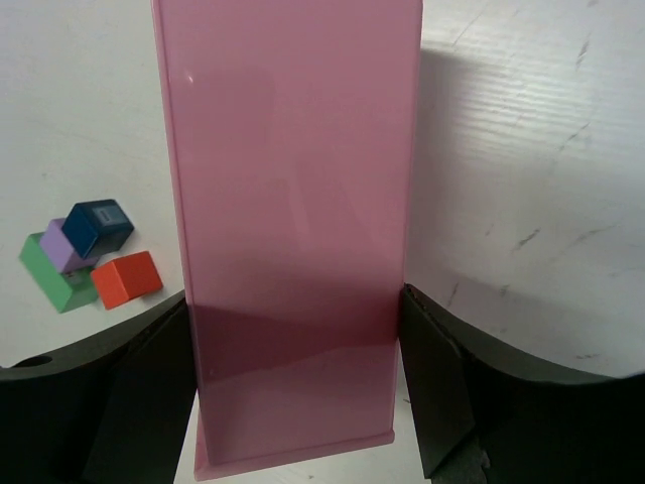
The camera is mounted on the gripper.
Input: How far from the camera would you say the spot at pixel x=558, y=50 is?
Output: ~0.161 m
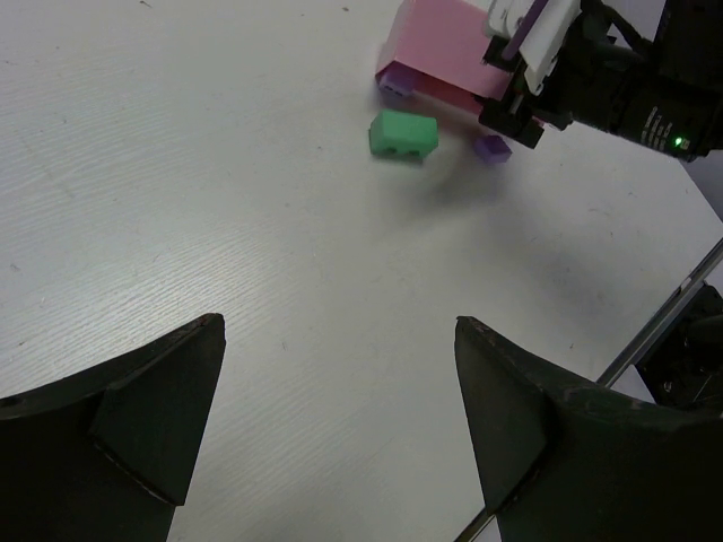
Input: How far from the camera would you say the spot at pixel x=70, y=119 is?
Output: ~0.337 m
